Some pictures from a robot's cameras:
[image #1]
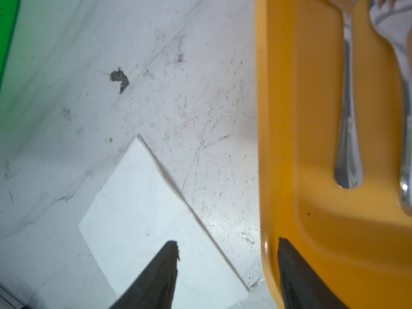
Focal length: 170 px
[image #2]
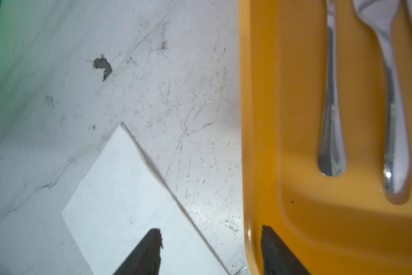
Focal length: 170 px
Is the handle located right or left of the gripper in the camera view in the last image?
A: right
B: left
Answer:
A
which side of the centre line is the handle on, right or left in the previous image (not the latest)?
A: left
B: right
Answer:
B
